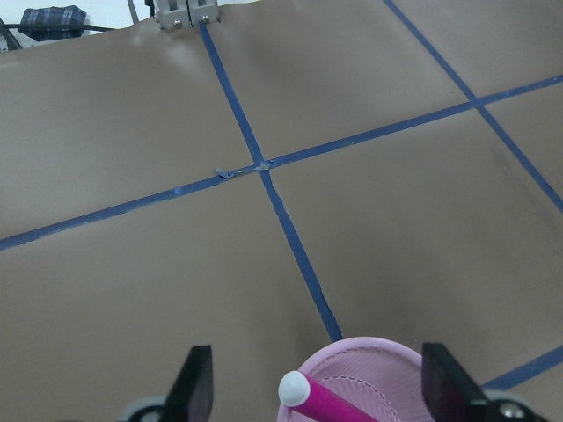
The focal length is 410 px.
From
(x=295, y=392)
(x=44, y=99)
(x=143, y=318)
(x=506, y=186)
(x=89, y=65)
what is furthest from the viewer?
(x=89, y=65)

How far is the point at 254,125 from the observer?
403mm

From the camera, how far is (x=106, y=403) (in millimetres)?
275

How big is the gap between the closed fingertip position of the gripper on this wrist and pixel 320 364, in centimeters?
4.9

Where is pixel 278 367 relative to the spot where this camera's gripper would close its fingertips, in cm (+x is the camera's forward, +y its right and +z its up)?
(13.1, -1.6, -5.3)

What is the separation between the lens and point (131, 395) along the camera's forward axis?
27.8 cm

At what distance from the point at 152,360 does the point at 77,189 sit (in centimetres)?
16.7

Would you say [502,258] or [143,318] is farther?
[502,258]

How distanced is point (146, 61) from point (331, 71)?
0.656ft

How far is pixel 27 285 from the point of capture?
0.313 meters

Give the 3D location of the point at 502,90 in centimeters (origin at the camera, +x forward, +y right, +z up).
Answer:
(44.3, 23.8, 13.4)

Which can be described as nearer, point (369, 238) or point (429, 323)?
point (429, 323)

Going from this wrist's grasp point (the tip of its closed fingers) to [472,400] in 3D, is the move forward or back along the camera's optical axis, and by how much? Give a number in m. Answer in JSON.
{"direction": "back", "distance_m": 0.049}

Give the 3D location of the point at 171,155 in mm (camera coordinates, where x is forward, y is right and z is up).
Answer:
(380, -105, 54)

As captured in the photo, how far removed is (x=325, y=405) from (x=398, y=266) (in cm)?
17.4

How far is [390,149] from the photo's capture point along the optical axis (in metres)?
0.395

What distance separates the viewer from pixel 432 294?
0.323 m

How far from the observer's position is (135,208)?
35.0cm

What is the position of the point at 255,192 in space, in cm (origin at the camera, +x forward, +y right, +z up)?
(36.3, -2.5, 1.8)

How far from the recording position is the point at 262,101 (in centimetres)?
41.8

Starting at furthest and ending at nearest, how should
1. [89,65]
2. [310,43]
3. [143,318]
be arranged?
1. [310,43]
2. [89,65]
3. [143,318]

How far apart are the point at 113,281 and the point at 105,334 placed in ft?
0.133

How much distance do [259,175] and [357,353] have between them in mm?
202

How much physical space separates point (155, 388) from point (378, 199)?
235mm

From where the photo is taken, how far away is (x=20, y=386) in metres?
0.278

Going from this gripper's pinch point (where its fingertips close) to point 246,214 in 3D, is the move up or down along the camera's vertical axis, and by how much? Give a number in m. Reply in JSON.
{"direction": "up", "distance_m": 0.056}

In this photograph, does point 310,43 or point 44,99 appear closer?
point 44,99
